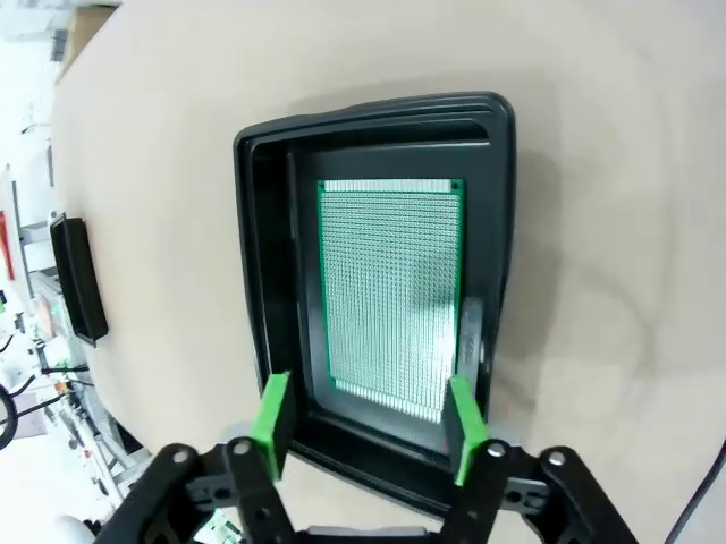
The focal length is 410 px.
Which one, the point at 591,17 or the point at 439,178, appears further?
the point at 439,178

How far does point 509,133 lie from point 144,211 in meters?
0.331

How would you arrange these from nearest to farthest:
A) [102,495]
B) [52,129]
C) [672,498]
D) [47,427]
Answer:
1. [672,498]
2. [52,129]
3. [102,495]
4. [47,427]

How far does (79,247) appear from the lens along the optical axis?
447 mm

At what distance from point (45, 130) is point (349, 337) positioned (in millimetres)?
3279

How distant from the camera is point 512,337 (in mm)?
167

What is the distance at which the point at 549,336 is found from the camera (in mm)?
157

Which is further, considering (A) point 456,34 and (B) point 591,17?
(A) point 456,34

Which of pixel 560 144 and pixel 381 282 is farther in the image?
pixel 381 282

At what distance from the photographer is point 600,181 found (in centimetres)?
13.0

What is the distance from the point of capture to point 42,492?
200.3 centimetres

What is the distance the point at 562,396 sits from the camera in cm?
15.9

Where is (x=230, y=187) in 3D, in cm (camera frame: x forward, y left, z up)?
(25.2, 8.6, 6.2)

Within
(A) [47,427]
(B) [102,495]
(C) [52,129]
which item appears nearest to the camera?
(C) [52,129]

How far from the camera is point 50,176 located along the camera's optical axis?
2.308 m

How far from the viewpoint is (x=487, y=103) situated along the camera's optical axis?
119 millimetres

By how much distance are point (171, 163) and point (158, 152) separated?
1.03 inches

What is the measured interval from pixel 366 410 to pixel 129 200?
30.7 cm

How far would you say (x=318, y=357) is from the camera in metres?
0.240

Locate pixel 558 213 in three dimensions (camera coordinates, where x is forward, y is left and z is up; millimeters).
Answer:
(143, -76, 26)

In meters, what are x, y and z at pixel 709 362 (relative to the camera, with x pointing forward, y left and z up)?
(0.116, -0.138, -0.032)

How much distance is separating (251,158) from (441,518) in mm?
204

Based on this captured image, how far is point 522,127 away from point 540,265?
0.056 m
